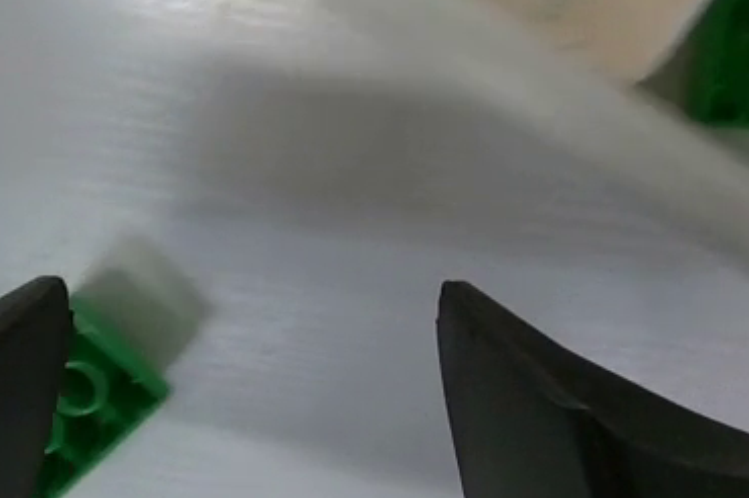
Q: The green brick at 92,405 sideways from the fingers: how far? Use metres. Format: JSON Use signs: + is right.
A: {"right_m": -0.036}
